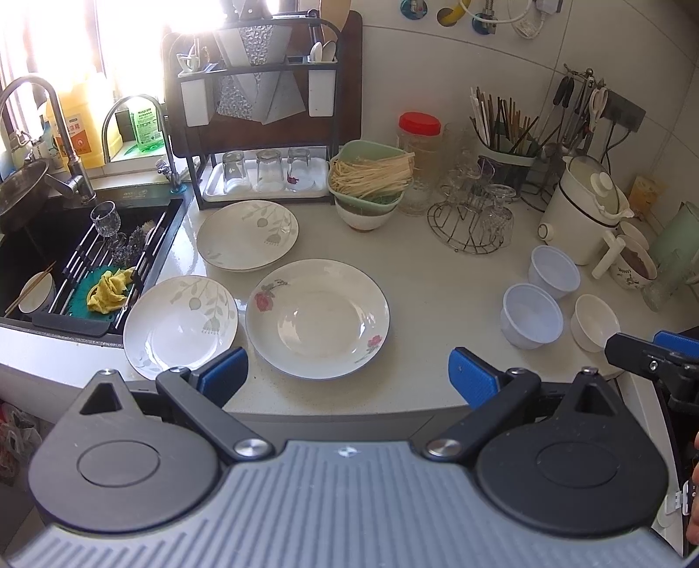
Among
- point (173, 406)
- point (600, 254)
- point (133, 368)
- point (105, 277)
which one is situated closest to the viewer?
point (173, 406)

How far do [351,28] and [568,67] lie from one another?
55.2cm

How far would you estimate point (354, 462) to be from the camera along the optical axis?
0.185 feet

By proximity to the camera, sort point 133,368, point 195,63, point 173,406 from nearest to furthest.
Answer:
point 173,406
point 133,368
point 195,63

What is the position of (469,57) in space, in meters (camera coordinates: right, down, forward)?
(0.267, -0.486, 0.581)

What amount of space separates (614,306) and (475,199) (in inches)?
16.08

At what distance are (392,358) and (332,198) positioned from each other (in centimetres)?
36.6

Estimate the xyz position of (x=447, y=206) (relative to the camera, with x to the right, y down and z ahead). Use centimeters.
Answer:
(21.7, -15.2, 70.3)

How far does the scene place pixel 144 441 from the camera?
5.4 centimetres

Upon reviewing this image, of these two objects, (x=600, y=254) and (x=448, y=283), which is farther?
(x=600, y=254)

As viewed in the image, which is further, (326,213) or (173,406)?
(326,213)

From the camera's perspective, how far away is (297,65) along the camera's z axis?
1.496 ft

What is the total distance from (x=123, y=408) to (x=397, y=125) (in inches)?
30.17

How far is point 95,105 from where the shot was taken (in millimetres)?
575

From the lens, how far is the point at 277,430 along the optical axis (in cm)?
41.4

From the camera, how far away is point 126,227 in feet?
2.20

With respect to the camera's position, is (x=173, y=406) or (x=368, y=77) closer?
(x=173, y=406)

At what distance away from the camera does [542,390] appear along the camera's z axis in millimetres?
88

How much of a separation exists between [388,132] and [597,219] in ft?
1.67

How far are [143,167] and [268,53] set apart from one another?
525mm

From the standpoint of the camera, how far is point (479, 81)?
0.62 metres

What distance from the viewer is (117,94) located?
0.66 meters

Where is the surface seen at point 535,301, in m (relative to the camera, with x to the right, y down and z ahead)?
(0.326, 0.047, 0.513)
